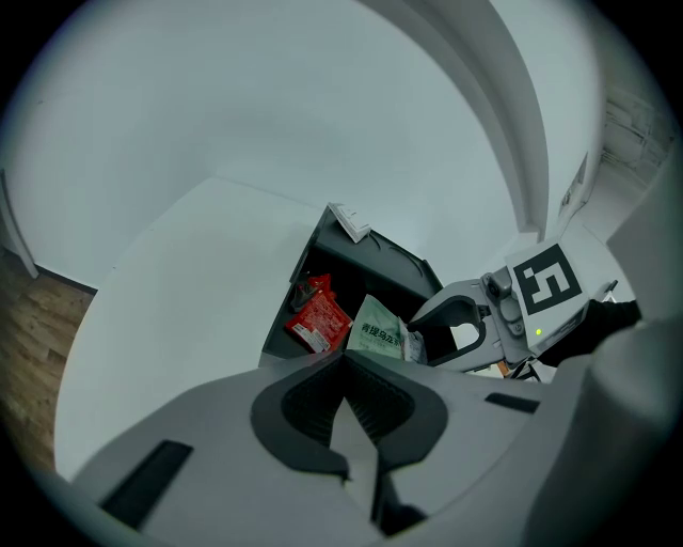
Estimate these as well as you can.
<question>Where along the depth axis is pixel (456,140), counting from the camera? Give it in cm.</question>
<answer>Roughly 38.0 cm</answer>
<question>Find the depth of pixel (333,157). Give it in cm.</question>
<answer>Roughly 37.3 cm</answer>
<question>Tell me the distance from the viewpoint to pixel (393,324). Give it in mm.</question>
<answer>Roughly 221 mm</answer>
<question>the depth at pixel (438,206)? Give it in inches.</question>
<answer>Roughly 22.3 in</answer>
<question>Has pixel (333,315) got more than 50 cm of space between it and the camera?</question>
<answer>No</answer>
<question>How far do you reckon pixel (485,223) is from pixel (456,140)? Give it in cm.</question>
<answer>Roughly 56.7 cm</answer>
